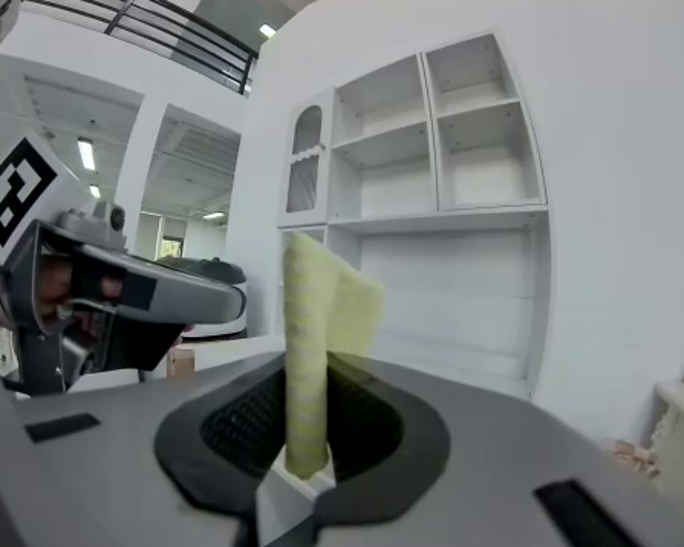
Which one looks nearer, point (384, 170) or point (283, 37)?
point (384, 170)

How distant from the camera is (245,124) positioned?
6.105 ft

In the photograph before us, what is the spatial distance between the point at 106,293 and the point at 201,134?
109.38 inches

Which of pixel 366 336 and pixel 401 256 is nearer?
pixel 366 336

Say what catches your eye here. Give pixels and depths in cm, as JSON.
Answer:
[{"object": "cloth", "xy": [320, 340], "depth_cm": 9.8}]

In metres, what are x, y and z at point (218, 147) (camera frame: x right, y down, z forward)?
(-1.472, -1.490, 2.283)

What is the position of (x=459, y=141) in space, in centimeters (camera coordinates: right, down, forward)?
(45.1, -47.2, 74.3)

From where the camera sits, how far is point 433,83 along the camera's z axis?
2.193ft

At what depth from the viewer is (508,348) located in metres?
0.73

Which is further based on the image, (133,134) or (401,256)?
(133,134)

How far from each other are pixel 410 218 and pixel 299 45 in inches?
80.46

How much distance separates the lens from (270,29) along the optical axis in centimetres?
239.5

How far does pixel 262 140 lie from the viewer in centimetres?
166.1

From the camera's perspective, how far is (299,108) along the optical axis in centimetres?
97.9

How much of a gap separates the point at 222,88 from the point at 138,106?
0.82 m

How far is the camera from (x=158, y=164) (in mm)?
2484

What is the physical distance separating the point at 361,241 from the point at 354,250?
0.250 ft

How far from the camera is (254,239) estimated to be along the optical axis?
1.63 m
